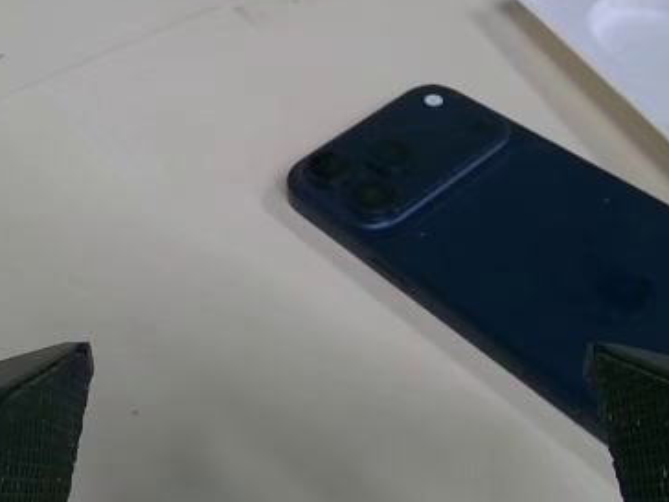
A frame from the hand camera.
Using depth, how far is point 471,308 from point 223,458 (centimetres)? No need to be exact. Number only.
Answer: 7
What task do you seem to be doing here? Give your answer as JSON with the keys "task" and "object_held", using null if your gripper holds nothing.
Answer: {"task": "possibly reaching to pick up the phone", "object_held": null}
Estimate how far from the lens the phone seen at 568,258 is. [centimetres] No need to be exact. Number only.
Answer: 20
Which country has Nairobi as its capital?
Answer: Nairobi is the capital of Kenya.
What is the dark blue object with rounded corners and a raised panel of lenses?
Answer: A smartphone, lying face down
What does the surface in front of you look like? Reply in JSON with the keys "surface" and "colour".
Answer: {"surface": "flat, smooth tabletop-like surface", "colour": "cream or off-white"}
